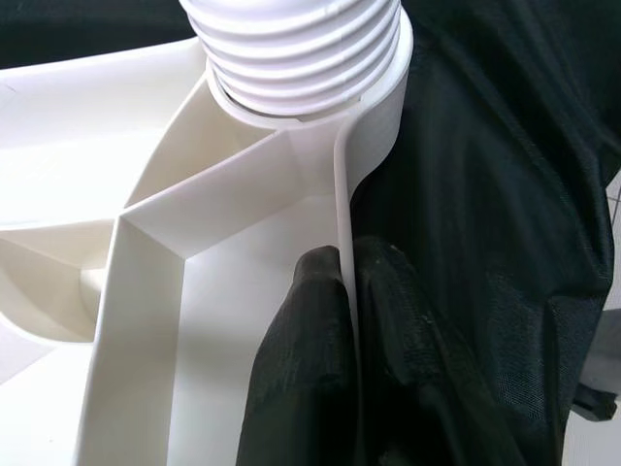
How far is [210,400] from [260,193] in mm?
68

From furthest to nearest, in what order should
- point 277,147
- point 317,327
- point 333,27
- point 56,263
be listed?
point 56,263 > point 277,147 > point 333,27 > point 317,327

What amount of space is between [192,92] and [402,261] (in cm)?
9.8

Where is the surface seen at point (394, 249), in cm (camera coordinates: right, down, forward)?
(1.7, 0.4, 8.1)

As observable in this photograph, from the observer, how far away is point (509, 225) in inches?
4.85

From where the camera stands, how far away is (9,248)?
0.481ft

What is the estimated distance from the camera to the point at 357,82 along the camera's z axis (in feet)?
0.32

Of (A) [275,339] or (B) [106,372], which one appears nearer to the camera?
(A) [275,339]

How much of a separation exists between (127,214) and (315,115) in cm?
6.5

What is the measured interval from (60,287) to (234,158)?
94mm

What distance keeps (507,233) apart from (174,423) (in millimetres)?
120

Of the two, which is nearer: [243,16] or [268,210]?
[243,16]

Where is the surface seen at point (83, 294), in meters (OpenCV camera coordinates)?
(-0.090, 0.025, 0.153)

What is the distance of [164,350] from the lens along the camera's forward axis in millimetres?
127

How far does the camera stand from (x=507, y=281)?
4.60 inches

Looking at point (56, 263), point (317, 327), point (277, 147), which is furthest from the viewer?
point (56, 263)

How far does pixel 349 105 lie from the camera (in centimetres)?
10.2

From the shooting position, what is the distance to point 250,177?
122 mm

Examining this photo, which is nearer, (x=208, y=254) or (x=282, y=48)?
(x=282, y=48)

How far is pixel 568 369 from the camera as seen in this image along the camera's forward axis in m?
0.10

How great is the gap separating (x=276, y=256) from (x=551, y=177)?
9.4cm

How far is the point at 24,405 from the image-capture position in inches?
5.30

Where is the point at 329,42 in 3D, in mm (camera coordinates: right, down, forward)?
(4, -41, 85)
